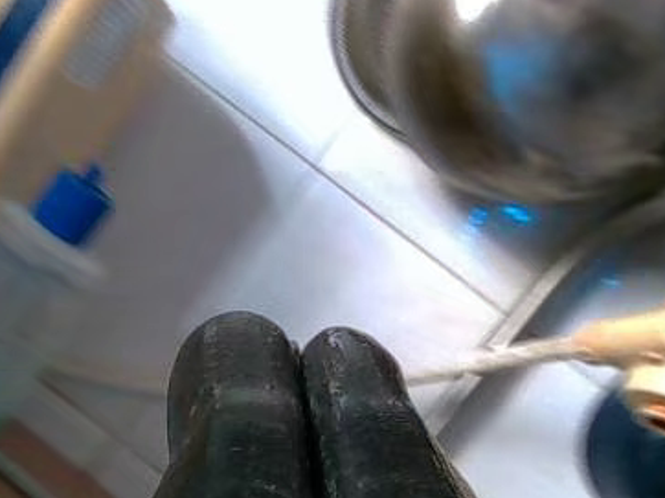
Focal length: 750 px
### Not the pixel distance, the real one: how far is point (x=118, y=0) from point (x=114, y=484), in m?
0.334

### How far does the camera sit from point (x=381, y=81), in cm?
48.2

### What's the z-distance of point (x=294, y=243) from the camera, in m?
0.505

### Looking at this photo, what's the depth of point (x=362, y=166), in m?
0.507

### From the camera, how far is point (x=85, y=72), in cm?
34.3

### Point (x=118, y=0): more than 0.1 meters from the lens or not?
yes

